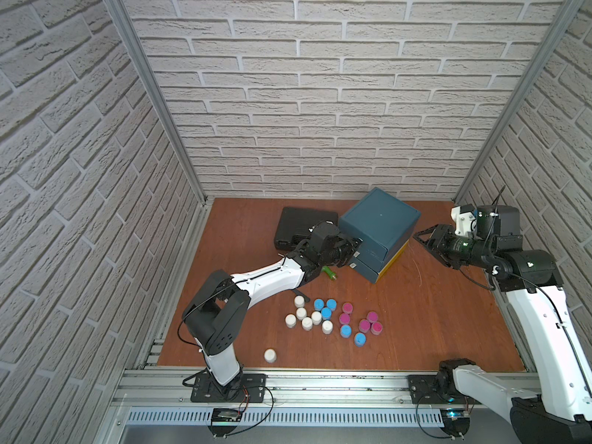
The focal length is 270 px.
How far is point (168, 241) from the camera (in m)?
1.002
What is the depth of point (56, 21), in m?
0.553
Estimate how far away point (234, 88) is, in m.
0.881
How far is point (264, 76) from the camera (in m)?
0.858
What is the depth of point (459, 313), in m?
0.901
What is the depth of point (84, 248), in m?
0.630
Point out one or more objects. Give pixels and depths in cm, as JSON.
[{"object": "black plastic tool case", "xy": [288, 221], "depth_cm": 108.8}]
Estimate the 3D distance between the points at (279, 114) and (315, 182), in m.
0.342
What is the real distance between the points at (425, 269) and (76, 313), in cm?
103.7
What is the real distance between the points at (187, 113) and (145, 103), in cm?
12.8
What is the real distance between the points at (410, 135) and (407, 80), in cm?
21.3
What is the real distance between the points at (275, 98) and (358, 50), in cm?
30.2
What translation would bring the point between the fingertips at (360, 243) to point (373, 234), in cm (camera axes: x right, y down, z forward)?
4.0, -2.9, -1.8
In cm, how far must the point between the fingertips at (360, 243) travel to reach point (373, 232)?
5.4
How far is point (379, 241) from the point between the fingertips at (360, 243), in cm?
6.8
